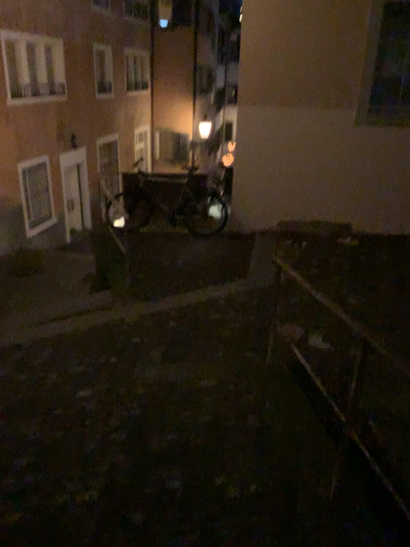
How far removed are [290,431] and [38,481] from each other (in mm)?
1226

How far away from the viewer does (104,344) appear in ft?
12.2

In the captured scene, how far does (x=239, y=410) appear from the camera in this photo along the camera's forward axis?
101 inches

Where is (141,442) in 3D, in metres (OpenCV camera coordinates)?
(-0.32, 0.88, 2.29)

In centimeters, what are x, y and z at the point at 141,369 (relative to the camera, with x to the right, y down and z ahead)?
(-45, 72, 323)

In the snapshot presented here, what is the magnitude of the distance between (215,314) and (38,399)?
1.91 metres

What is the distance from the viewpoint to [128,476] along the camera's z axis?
200 centimetres

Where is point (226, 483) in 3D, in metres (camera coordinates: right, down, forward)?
(0.09, 0.91, 1.94)

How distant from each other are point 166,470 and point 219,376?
108cm

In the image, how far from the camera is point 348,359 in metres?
3.62

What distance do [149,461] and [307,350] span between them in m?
2.01

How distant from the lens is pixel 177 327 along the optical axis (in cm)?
404

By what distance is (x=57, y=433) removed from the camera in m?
2.40

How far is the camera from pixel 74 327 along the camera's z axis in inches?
162

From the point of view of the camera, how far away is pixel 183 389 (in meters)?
2.88

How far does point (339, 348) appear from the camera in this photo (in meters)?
3.75
